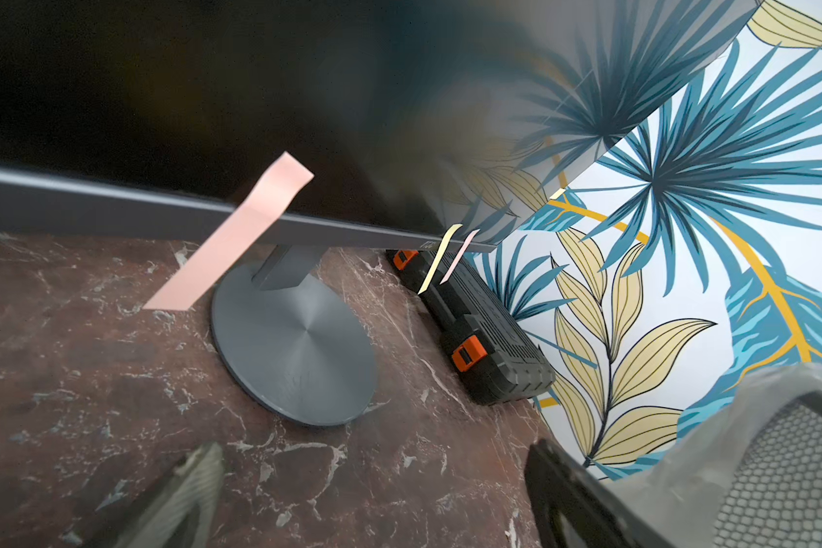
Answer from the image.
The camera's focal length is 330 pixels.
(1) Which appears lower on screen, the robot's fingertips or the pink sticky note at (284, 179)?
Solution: the robot's fingertips
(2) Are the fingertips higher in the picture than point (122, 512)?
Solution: yes
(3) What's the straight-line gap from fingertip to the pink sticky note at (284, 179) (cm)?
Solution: 8.9 centimeters
